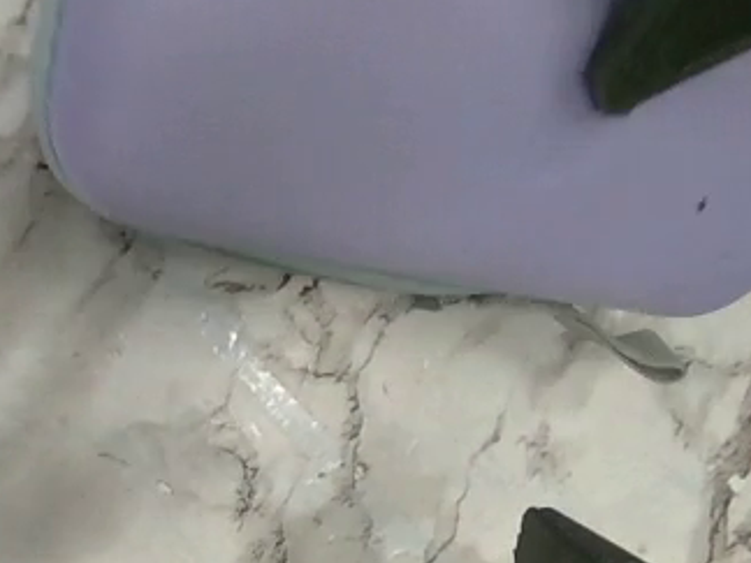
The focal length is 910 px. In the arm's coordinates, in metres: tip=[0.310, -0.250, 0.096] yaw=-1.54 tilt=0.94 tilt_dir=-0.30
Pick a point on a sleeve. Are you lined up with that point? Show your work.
Sleeve: pixel (416, 105)
Where the gripper would land if lowered straight down: (126, 492)
Gap right in the picture: about 0.036 m
Gap up in the picture: about 0.077 m
Picture right, in the arm's axes = (cos(yaw), sin(yaw)) = (cos(-1.54), sin(-1.54)) = (0.031, -1.000)
Picture up, in the arm's axes = (-sin(yaw), cos(yaw)) = (1.000, 0.031)
Move = gap right * picture right + gap up * picture up = 0.036 * (0.031, -1.000) + 0.077 * (1.000, 0.031) = (0.078, -0.034) m
Goal = tip + move = (0.310, -0.250) + (0.078, -0.034) = (0.388, -0.284) m
Length of the move = sqrt(0.078^2 + (-0.034)^2) = 0.085 m
Lined up (within 0.02 m)? 0.085 >= 0.02, so no
